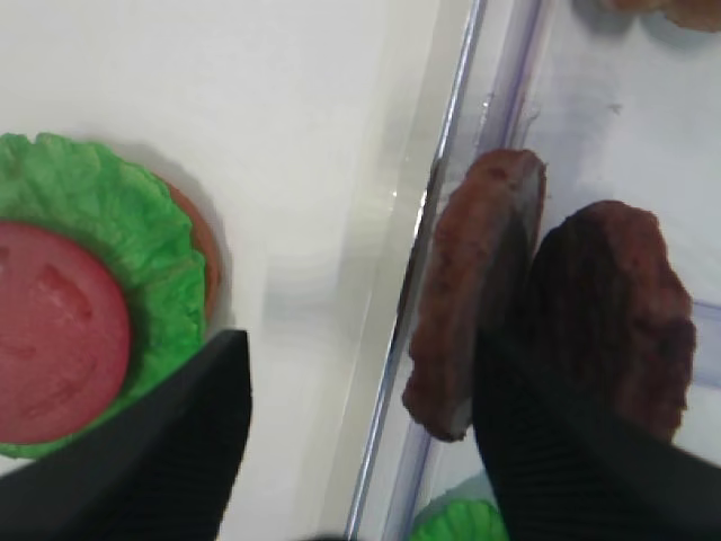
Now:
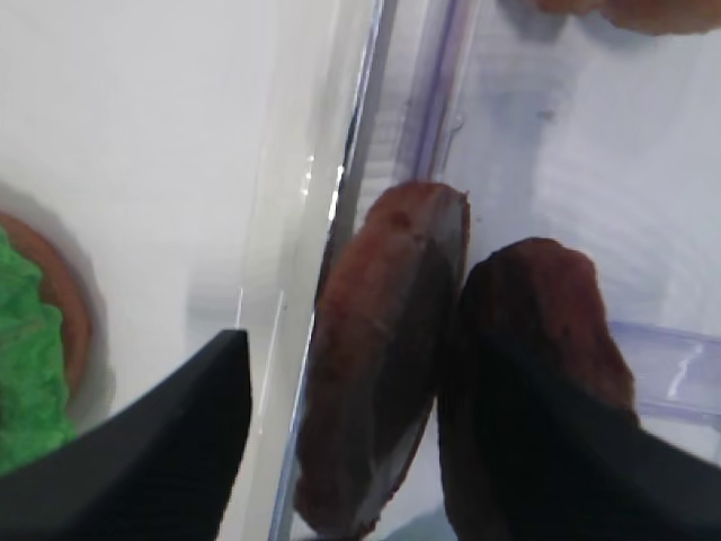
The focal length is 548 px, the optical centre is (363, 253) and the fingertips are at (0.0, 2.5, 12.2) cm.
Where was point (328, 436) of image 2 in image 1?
[439, 338]
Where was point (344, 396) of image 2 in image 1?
[453, 304]
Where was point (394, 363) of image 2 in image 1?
[491, 287]
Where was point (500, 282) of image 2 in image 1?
[574, 238]
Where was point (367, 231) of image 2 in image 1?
[470, 181]
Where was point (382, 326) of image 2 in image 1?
[486, 249]
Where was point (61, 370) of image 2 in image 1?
[202, 304]
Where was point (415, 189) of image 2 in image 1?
[506, 153]
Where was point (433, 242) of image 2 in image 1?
[521, 197]
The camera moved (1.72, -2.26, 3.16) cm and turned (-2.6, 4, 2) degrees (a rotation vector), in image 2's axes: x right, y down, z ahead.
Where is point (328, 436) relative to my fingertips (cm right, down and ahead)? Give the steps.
In image 1: (439, 338)
Lens distortion: small
Without the rotation = (439, 338) rotated by (2.6, -4, -2) degrees = (402, 310)
Disparity in y = 310 - 436 = -126 px
Pixels from centre = 310 - 253 = 57 px
Depth = (focal length · move down - pixels from centre · move ahead) / disparity = (548 · (-2.26) - 57 · 3.16) / (-126) = (-1238.48 - 180.12) / (-126) = -1418.6 / (-126) = 11.3 cm
Right of the camera = (x - centre x) · depth / focal length = (328 - 363) · 11.3 / 548 = -0.7 cm
Down from the camera = (y - centre y) · depth / focal length = (436 - 253) · 11.3 / 548 = 3.8 cm
From the fingertips = (right, down, depth) - fingertips = (-0.7, 3.8, 11.3) - (0.0, 2.5, 12.2) = (-0.7, 1.3, -0.9) cm
If I closed now, would that point be between the fingertips? yes
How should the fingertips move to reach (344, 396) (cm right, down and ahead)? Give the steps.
In image 1: (453, 304)
Lens distortion: small
Without the rotation = (453, 304) rotated by (2.6, -4, -2) degrees = (415, 276)
Disparity in y = 276 - 396 = -120 px
Pixels from centre = 276 - 253 = 23 px
Depth = (focal length · move down - pixels from centre · move ahead) / disparity = (548 · (-2.26) - 23 · 3.16) / (-120) = (-1238.48 - 72.68) / (-120) = -1311.16 / (-120) = 10.9 cm
Right of the camera = (x - centre x) · depth / focal length = (344 - 363) · 10.9 / 548 = -0.4 cm
Down from the camera = (y - centre y) · depth / focal length = (396 - 253) · 10.9 / 548 = 2.8 cm
From the fingertips = (right, down, depth) - fingertips = (-0.4, 2.8, 10.9) - (0.0, 2.5, 12.2) = (-0.4, 0.3, -1.3) cm
If I closed now, would that point be between the fingertips? yes
